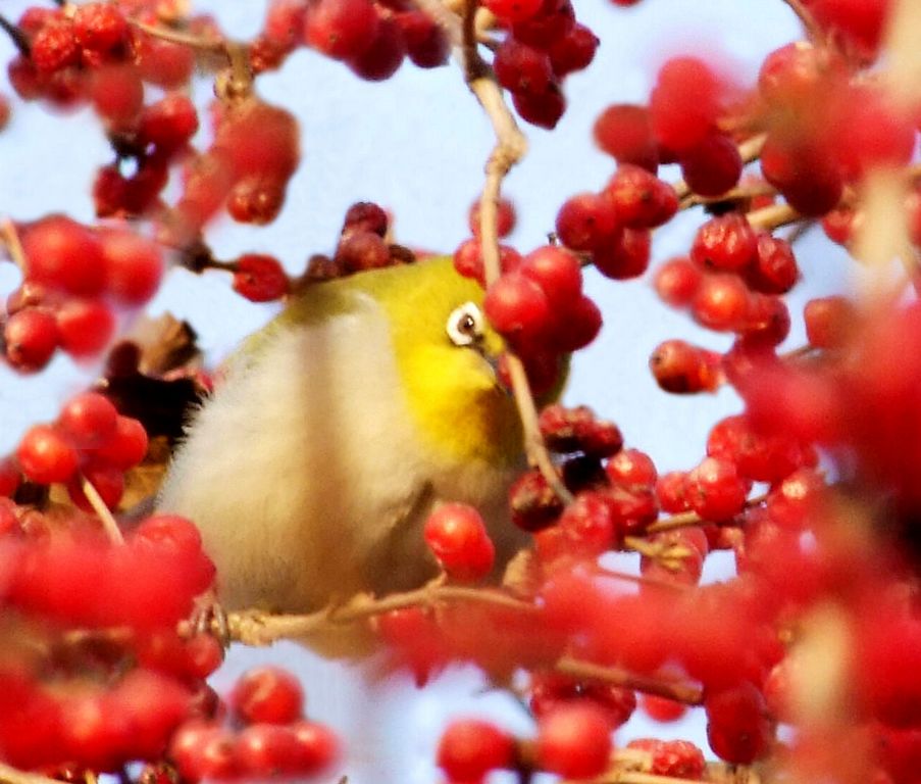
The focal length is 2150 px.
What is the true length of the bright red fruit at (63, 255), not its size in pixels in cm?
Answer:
1.0
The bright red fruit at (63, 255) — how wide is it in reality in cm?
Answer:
0.7
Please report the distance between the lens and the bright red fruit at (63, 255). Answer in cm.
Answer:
22.1
